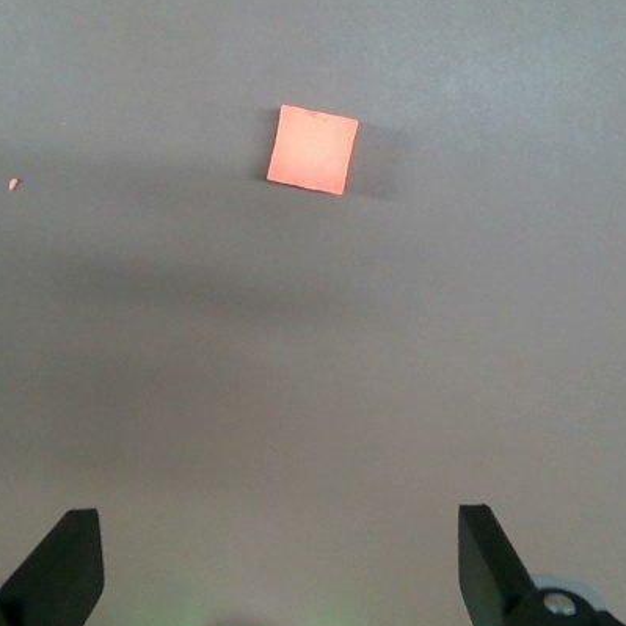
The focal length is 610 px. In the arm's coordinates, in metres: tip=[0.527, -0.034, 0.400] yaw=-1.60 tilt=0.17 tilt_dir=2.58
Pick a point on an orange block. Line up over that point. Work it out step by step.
Orange block: pixel (313, 149)
Where the gripper would land: (343, 241)
Error right in the picture ≈ -0.021 m
Error up in the picture ≈ 0.084 m
Picture right, in the arm's axes = (cos(yaw), sin(yaw)) = (cos(-1.60), sin(-1.60)) = (-0.029, -1.000)
Picture up, in the arm's axes = (-sin(yaw), cos(yaw)) = (1.000, -0.029)
Move = error right × picture right + error up × picture up = -0.021 × (-0.029, -1.000) + 0.084 × (1.000, -0.029) = (0.085, 0.019) m
Goal = tip + move = (0.527, -0.034) + (0.085, 0.019) = (0.612, -0.015) m
Length of the move = √(0.085² + 0.019²) = 0.087 m
Lined up before the move (within 0.02 m)? 0.087 ≥ 0.02, so no
